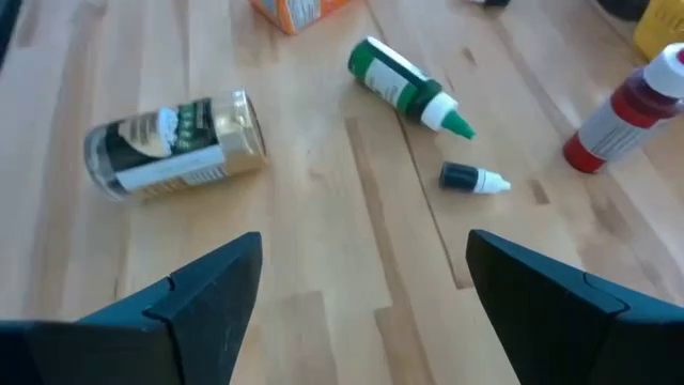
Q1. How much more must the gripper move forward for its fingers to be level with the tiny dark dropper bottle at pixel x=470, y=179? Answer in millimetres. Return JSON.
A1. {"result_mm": 136}

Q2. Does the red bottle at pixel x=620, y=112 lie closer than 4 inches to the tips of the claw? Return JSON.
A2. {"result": false}

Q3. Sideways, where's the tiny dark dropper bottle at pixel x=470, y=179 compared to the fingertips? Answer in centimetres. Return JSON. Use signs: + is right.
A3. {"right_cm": 8.2}

